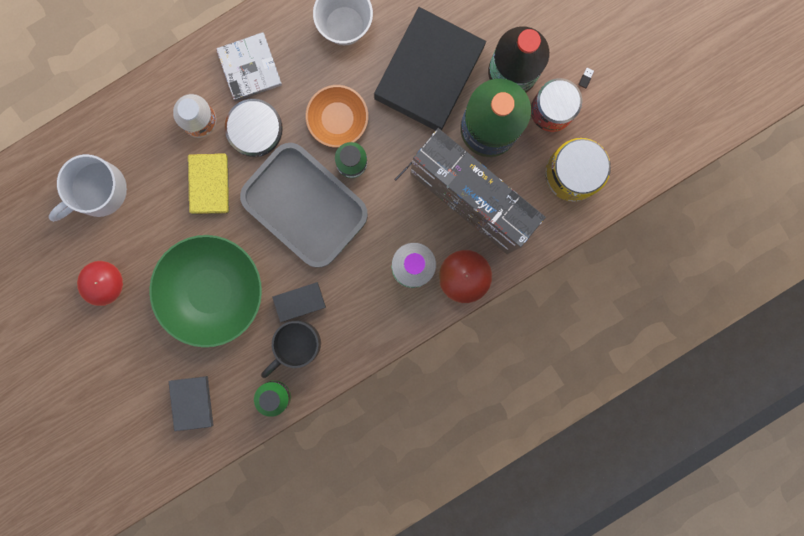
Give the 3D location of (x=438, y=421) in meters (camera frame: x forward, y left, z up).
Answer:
(3.372, -0.070, -0.297)

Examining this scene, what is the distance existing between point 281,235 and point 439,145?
0.353m

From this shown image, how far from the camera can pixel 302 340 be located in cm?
262.6

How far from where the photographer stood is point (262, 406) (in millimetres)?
2518

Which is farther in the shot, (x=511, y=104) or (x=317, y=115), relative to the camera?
(x=317, y=115)

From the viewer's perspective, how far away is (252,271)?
8.508 ft

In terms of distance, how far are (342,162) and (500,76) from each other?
26.1cm

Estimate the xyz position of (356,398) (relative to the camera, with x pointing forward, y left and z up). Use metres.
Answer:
(3.372, 0.088, -0.252)

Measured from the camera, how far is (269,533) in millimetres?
3364

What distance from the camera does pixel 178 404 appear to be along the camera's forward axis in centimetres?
259.2

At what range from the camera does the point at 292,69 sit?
2.641m

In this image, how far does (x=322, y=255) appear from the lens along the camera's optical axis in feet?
8.631

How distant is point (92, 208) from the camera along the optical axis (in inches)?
103.48

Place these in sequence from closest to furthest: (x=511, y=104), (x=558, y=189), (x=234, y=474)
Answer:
1. (x=511, y=104)
2. (x=558, y=189)
3. (x=234, y=474)

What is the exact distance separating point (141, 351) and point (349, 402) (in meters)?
0.811

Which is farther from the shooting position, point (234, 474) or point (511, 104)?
point (234, 474)

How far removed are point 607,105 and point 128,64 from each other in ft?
3.715
